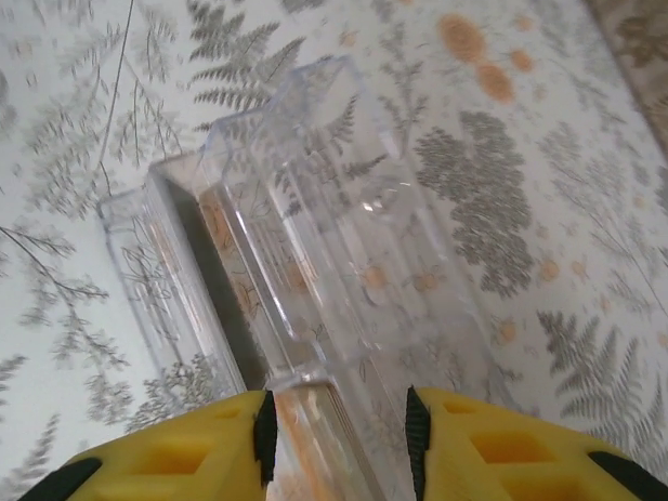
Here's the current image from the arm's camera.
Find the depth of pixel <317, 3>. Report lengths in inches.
10.7
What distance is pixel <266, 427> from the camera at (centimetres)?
8.8
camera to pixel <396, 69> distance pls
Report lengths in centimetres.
28.1
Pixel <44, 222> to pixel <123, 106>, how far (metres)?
0.070
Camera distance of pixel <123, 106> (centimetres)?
21.6
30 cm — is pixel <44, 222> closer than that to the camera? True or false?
true
